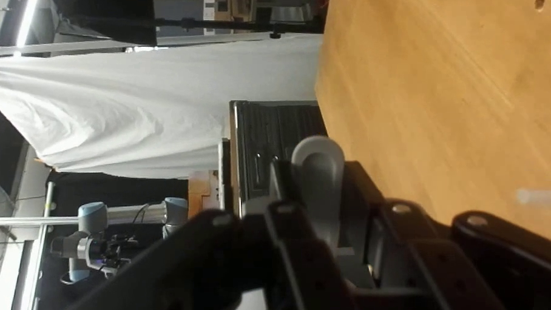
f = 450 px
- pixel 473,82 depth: 40.3 centimetres.
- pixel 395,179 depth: 56.7 centimetres.
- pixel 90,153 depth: 264.3 centimetres.
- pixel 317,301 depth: 8.5 centimetres.
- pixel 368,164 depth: 66.3 centimetres.
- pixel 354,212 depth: 15.5 centimetres.
